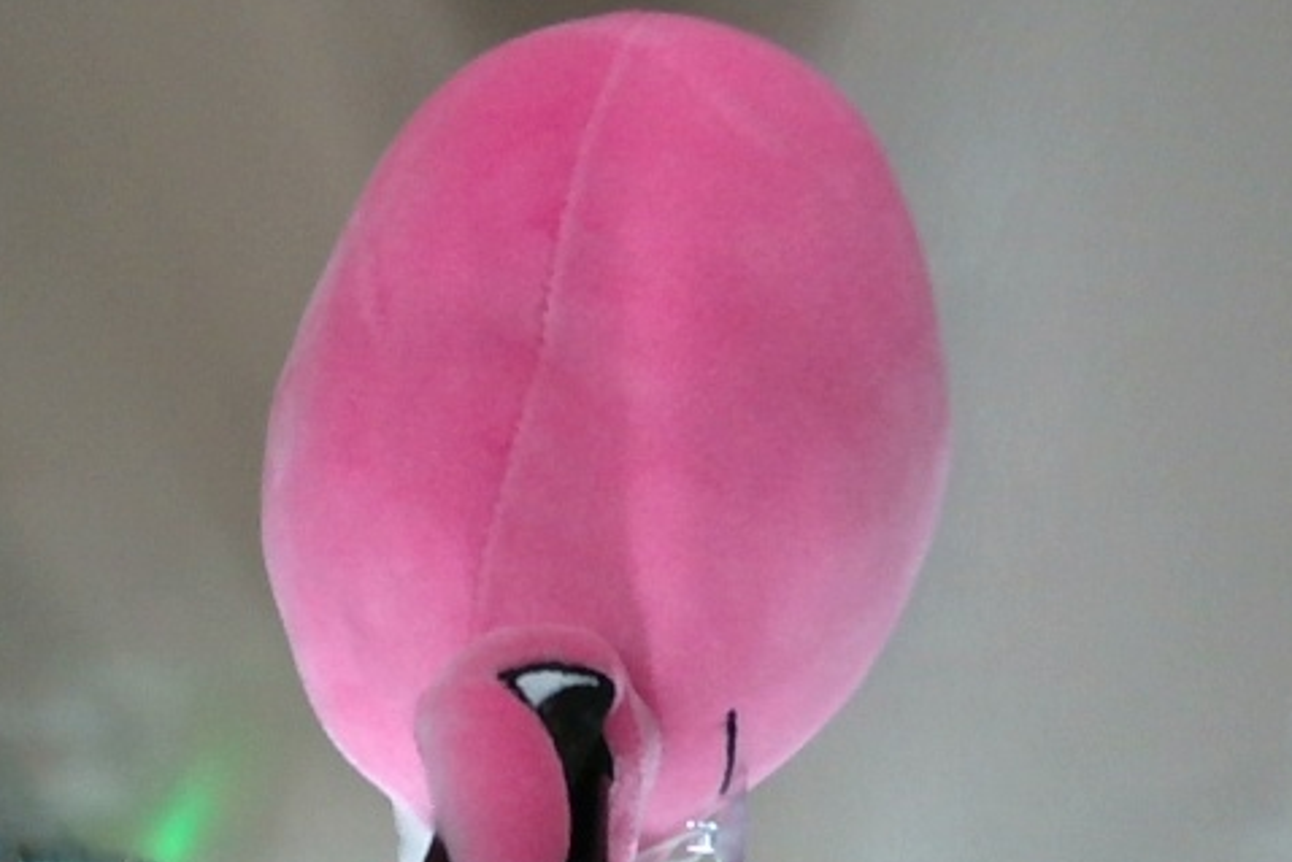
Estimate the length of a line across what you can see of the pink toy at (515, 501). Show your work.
Actual size ≈ 11.0 cm
Opposite edges: (298, 338), (817, 727)
Size in pixels = √((817 − 298)² + (727 − 338)²) = 649 px
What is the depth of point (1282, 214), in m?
0.349
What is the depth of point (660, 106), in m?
0.178
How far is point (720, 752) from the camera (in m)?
0.159
